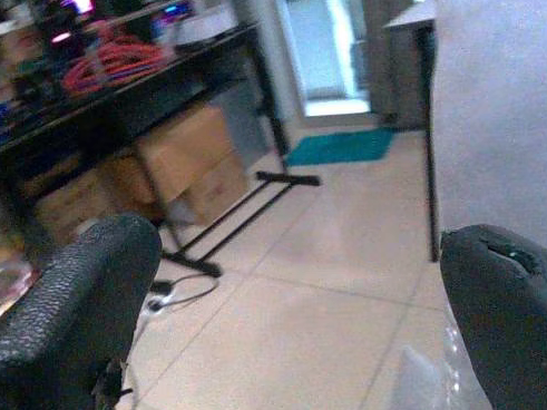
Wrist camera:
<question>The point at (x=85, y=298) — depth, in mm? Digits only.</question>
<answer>66</answer>
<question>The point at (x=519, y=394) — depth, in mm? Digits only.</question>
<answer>74</answer>
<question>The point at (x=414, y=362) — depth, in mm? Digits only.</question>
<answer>696</answer>
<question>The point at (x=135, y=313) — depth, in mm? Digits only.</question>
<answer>86</answer>
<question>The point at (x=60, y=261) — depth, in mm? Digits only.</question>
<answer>73</answer>
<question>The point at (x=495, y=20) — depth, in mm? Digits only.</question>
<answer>278</answer>
